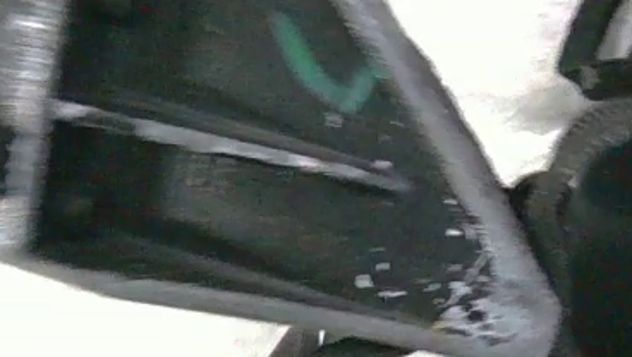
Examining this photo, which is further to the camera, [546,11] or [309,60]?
[546,11]

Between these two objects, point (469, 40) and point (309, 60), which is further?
point (469, 40)

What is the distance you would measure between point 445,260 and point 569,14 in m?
0.132

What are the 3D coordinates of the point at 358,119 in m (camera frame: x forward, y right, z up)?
(0.106, 0.006, 0.008)

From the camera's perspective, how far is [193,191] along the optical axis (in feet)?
0.362

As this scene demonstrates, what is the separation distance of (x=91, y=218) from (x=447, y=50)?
153 millimetres

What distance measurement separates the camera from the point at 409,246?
0.109 m

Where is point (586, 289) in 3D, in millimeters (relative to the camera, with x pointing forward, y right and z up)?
(157, 59, -24)

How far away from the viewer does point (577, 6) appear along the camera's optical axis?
8.28 inches

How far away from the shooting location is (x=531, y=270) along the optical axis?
0.354ft

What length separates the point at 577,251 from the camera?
158 millimetres

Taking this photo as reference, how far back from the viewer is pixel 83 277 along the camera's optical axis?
0.102m

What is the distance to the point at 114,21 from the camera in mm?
100

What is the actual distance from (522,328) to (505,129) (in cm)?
11.8

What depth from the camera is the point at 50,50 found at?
9.3 centimetres

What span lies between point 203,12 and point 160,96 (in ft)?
0.042

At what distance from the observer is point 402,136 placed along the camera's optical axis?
0.347ft

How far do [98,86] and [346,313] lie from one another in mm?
47

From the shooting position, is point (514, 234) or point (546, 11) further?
point (546, 11)

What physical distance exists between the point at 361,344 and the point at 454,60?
0.432 feet

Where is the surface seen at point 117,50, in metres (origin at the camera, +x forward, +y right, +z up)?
(0.102, -0.026, 0.017)
